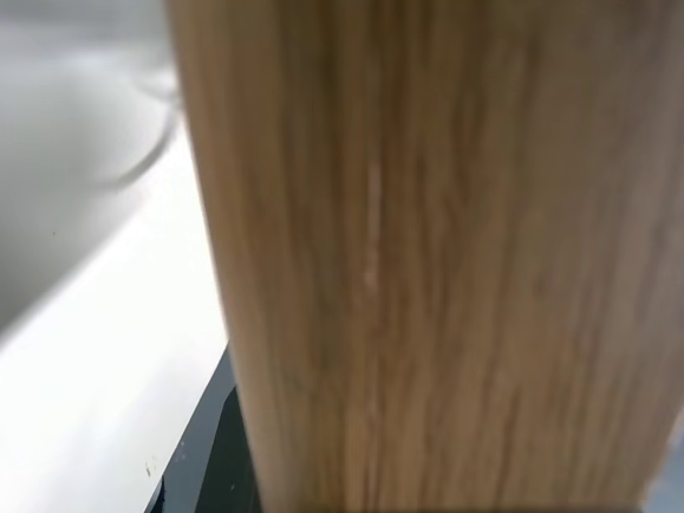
Input: Depth estimate for the spot at pixel (x=285, y=423), please. Use mm. A rough figure will do. Leave out the unit.
Output: 63
Input: How long would a straight line from the spot at pixel (x=285, y=423) to the spot at pixel (x=562, y=499) be in mm? A rough figure will do. Leave out the unit.
Output: 38
Input: Along the viewing direction, how far away is the spot at pixel (x=562, y=499) in mm? A rough figure will do. Leave out the unit.
Output: 61
Input: How far does the camera sit from the spot at pixel (x=310, y=69) in mm? A rough figure will do. Leave out the unit.
Output: 47
Input: Taking depth into account, what's the distance between the spot at pixel (x=470, y=478) and the spot at pixel (x=580, y=507) in mm? A rough figure will do. Leave out the unit.
Output: 16
Input: how far between the spot at pixel (x=310, y=69) and the spot at pixel (x=363, y=488)
Use mm. A rough figure will do. Leave out the unit.
Output: 52
Input: What's the distance to the spot at pixel (x=580, y=507) from the camera position in mm? A rough figure will do. Leave out the unit.
Output: 62
Input: How far is the spot at pixel (x=425, y=297) from where the picture was taken in mm? A rough figure will do. Leave out the unit.
Output: 57
